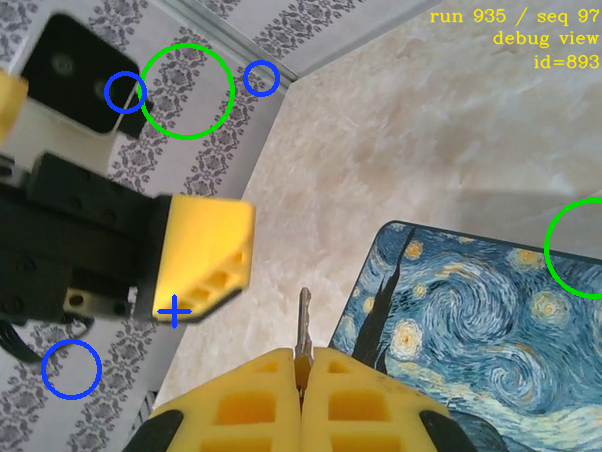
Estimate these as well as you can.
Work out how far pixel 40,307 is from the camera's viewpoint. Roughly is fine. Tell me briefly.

It's 5 inches away.

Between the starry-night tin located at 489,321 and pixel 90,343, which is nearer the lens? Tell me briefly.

It looks like the starry-night tin located at 489,321 is nearer.

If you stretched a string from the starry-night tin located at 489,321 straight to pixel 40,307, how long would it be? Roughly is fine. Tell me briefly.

The distance is about 8 inches.

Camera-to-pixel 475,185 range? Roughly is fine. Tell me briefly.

Close to 12 inches.

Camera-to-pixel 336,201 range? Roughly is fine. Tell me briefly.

About 18 inches.

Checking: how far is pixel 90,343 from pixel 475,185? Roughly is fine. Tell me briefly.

Best guess: 28 inches.

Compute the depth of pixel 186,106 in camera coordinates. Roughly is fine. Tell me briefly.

I'd say 29 inches.

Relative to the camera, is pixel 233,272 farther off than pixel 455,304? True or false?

False.

